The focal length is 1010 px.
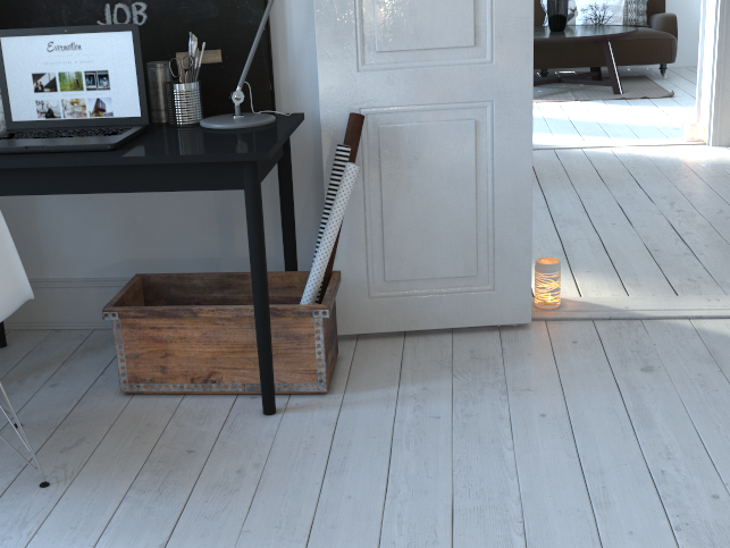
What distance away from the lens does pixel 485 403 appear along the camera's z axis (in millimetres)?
2853

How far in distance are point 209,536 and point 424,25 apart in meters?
1.66

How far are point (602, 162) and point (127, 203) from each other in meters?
3.28

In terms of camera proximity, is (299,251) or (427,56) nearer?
(427,56)

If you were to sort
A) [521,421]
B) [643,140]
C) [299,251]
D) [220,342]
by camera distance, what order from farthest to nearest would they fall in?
[643,140] > [299,251] > [220,342] > [521,421]

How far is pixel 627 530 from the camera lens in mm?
2216

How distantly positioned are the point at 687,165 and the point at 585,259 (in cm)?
190

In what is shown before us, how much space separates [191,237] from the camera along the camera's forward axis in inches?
136

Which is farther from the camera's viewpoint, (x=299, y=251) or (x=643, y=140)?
(x=643, y=140)

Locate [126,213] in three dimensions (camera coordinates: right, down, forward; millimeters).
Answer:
(-826, -209, 3458)

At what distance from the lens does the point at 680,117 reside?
721 centimetres

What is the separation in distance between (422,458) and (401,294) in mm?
863

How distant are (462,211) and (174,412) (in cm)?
111

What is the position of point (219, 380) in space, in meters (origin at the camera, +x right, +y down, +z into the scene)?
(-0.43, 0.31, 2.96)

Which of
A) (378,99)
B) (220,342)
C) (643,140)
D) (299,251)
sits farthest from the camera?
(643,140)

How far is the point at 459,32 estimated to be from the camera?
308cm

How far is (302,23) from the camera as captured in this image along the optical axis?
321 cm

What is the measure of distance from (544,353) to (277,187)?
3.39 feet

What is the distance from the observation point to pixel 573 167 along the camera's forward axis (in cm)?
578

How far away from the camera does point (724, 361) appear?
10.1 feet

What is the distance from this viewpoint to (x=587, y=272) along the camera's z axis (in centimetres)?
394

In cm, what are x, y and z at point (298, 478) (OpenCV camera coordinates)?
(-17, 50, 248)

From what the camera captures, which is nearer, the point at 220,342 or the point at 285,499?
the point at 285,499
